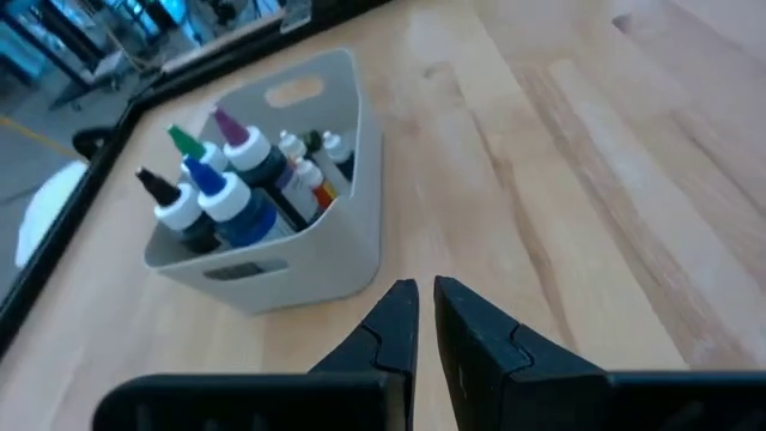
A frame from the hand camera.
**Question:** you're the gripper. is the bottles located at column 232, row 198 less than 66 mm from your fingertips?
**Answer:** No.

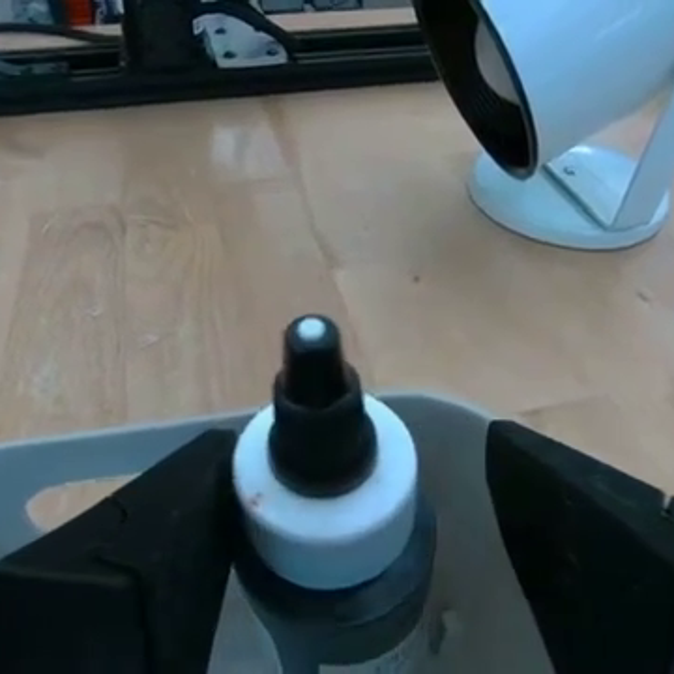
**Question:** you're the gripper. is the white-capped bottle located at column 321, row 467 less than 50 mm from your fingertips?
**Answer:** Yes.

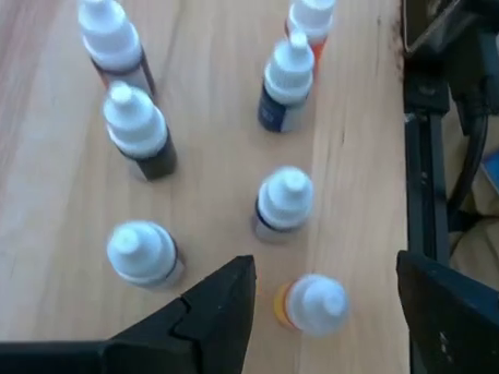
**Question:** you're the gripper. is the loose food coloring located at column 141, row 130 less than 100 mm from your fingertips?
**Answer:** Yes.

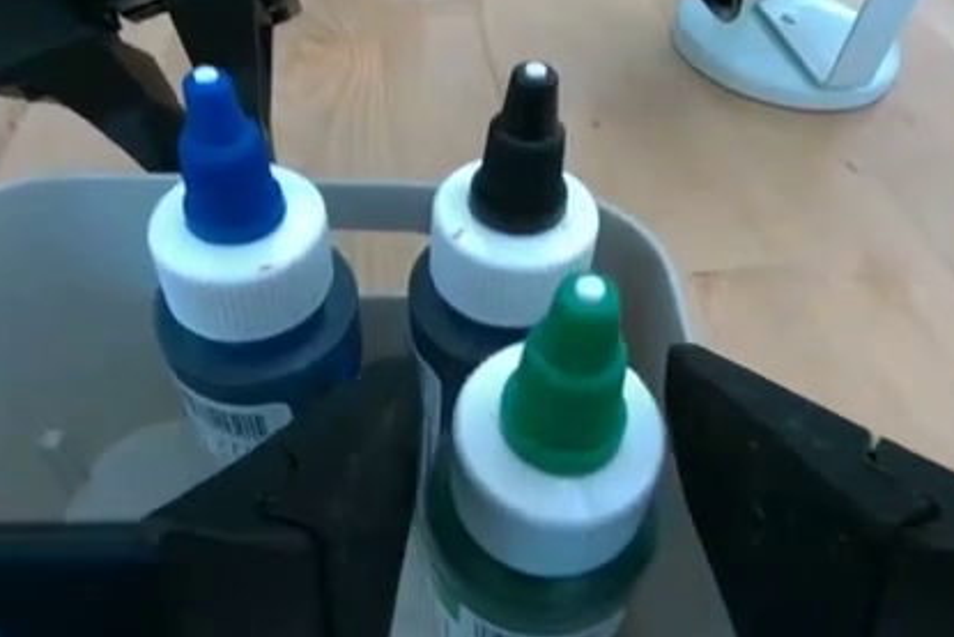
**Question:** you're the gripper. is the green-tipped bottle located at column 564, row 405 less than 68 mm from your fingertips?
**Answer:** Yes.

